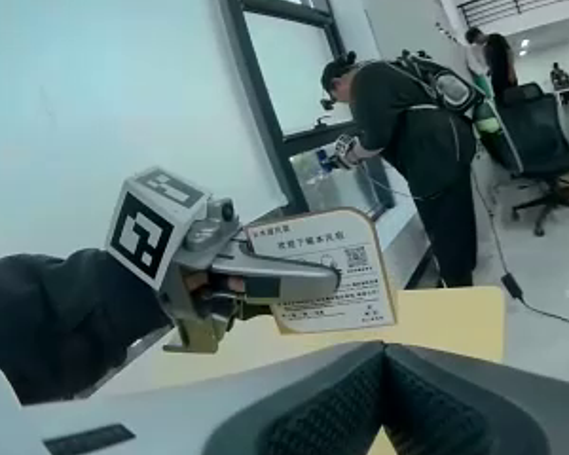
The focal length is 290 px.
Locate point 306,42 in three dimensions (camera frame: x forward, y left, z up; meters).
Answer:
(1.672, -0.075, 1.183)

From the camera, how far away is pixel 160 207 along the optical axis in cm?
22.8

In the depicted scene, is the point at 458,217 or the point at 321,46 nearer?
the point at 458,217

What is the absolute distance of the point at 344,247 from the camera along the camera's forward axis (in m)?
0.244

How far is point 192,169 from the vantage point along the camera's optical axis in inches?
47.11

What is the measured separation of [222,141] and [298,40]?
909 mm

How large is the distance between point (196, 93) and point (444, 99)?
1.061 metres

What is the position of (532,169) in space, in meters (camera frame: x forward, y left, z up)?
(1.345, -1.545, 0.366)

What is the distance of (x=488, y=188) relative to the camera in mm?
1718

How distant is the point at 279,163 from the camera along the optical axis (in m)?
1.391

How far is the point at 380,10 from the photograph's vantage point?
1553mm

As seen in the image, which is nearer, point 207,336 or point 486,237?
point 207,336

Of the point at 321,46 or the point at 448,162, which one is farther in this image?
the point at 321,46

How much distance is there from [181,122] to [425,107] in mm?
996

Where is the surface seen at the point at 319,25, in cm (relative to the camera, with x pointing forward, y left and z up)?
(173.6, -15.8, 138.8)

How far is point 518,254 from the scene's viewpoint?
4.341 ft

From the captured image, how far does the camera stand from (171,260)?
24.4 cm

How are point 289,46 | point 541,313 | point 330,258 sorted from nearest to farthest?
1. point 330,258
2. point 541,313
3. point 289,46

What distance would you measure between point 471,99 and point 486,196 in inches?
38.57

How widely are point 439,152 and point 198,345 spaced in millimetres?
1068

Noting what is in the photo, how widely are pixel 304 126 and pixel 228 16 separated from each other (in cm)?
70.5

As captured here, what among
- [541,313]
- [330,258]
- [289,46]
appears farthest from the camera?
[289,46]

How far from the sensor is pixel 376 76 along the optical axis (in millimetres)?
1043
